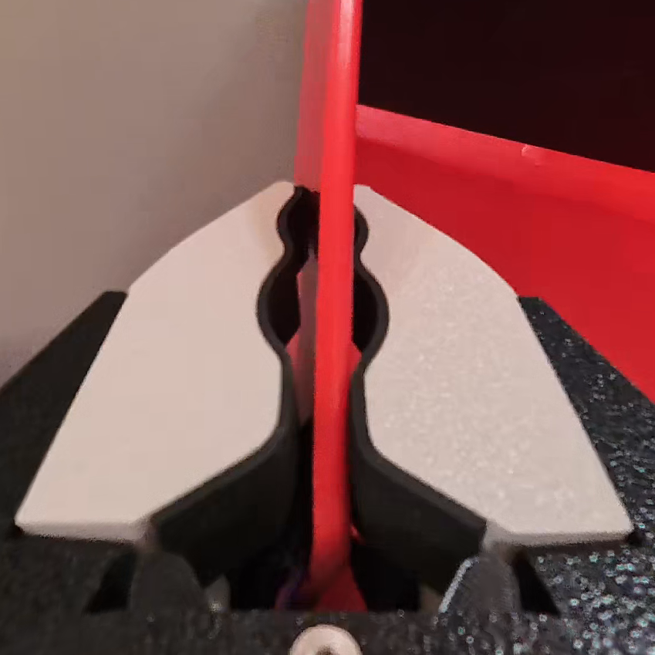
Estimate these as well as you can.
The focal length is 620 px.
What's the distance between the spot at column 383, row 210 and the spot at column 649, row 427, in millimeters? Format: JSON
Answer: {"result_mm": 56}
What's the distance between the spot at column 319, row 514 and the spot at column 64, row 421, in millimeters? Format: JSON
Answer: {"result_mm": 39}
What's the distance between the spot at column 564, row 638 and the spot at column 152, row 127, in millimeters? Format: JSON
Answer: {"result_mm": 245}
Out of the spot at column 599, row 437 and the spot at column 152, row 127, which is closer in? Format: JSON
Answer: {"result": "spot at column 599, row 437"}
